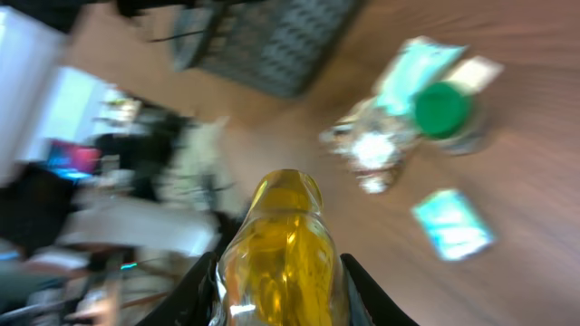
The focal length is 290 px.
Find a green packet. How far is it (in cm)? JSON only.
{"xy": [459, 234], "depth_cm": 32.7}
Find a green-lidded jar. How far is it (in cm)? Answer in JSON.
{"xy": [448, 112], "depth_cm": 32.0}
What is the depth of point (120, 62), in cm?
80.3
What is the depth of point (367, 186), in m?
0.45
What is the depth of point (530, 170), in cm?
31.8
